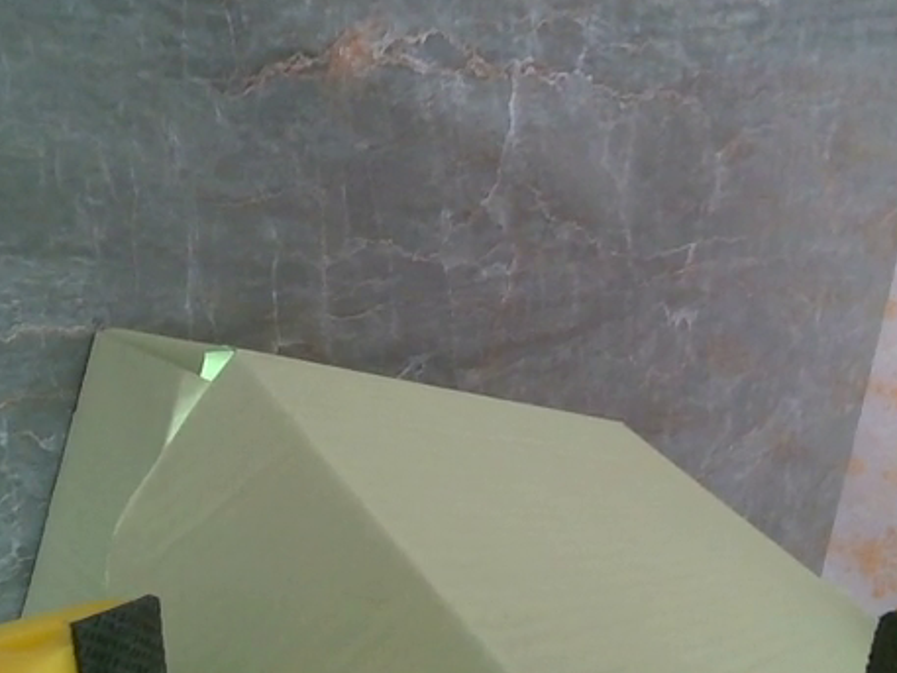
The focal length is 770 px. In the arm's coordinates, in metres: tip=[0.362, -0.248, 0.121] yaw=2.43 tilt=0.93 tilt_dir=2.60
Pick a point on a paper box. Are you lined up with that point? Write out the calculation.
Paper box: at (446, 603)
Spot straight below the gripper: (518, 636)
Offset right in the picture: about -0.004 m
Offset up in the picture: about 0.005 m
Picture right, in the arm's axes = (cos(yaw), sin(yaw)) = (cos(2.43), sin(2.43)) = (-0.757, 0.653)
Picture up, in the arm's axes = (-sin(yaw), cos(yaw)) = (-0.653, -0.757)
Move = offset right * picture right + offset up * picture up = -0.004 * (-0.757, 0.653) + 0.005 * (-0.653, -0.757) = (0.000, -0.006) m
Target = tip + move = (0.362, -0.248) + (0.000, -0.006) = (0.362, -0.254) m
Distance to move = sqrt(0.000^2 + (-0.006)^2) = 0.006 m
Lined up (within 0.02 m)? 0.006 < 0.02, so yes
